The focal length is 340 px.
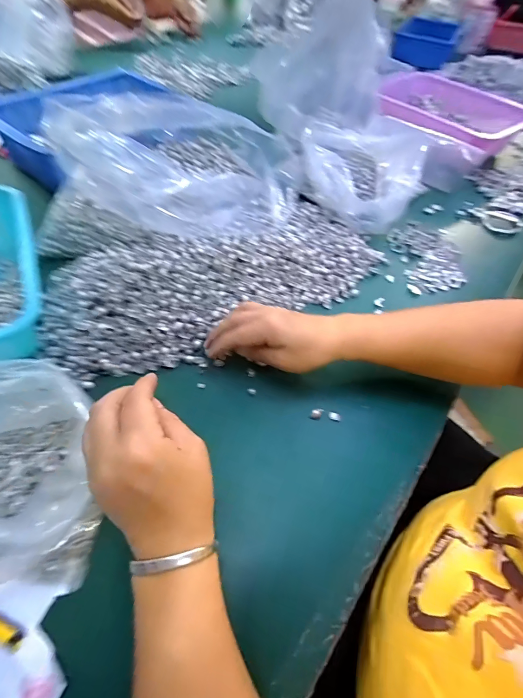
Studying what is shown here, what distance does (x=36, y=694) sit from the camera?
0.224 m

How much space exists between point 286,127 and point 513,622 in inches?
28.30

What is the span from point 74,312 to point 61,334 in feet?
0.088

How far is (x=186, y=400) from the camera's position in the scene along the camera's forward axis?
0.359 m

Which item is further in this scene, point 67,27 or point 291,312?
point 67,27

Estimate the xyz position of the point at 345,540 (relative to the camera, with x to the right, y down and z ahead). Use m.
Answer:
(0.071, 0.163, 0.295)

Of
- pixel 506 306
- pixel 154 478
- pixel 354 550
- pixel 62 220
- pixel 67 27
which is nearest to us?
pixel 154 478

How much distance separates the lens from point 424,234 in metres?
0.535

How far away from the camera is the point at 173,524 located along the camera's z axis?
208 millimetres

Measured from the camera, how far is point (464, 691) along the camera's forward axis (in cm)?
15.6

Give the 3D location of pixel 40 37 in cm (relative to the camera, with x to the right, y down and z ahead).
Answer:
(-50.9, -71.8, 78.6)

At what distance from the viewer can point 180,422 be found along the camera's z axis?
0.253 metres

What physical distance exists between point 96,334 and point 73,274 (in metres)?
0.104

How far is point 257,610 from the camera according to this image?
260 mm

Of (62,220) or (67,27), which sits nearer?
(62,220)

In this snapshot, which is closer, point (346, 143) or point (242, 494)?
point (242, 494)

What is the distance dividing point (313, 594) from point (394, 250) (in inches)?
17.97

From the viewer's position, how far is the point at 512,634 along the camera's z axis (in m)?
0.166

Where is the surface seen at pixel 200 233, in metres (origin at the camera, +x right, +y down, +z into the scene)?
(-0.079, -0.148, 0.440)

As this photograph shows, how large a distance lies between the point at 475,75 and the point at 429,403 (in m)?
0.868

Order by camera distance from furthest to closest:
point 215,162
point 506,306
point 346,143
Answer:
point 346,143, point 215,162, point 506,306

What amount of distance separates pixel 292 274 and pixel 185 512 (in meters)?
0.331

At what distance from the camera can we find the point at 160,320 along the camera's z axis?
1.292 feet
